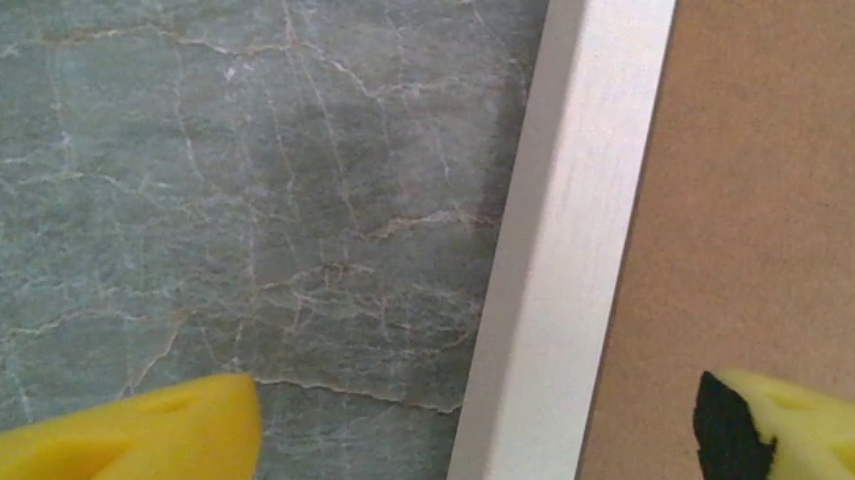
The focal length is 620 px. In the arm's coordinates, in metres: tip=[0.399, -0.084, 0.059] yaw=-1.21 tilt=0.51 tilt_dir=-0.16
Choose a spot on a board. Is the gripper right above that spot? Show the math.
Board: at (824, 109)
Where the gripper would land: (469, 393)
Error right in the picture ≈ 0.095 m
Error up in the picture ≈ 0.048 m
Picture right, in the arm's axes = (cos(yaw), sin(yaw)) = (cos(-1.21), sin(-1.21)) = (0.353, -0.936)
Picture up, in the arm's axes = (-sin(yaw), cos(yaw)) = (0.936, 0.353)
Move = error right × picture right + error up × picture up = 0.095 × (0.353, -0.936) + 0.048 × (0.936, 0.353) = (0.078, -0.072) m
Target = tip + move = (0.399, -0.084) + (0.078, -0.072) = (0.477, -0.156) m
Distance to move = √(0.078² + (-0.072)²) = 0.106 m
Lined up (within 0.02 m)? 0.106 ≥ 0.02, so no
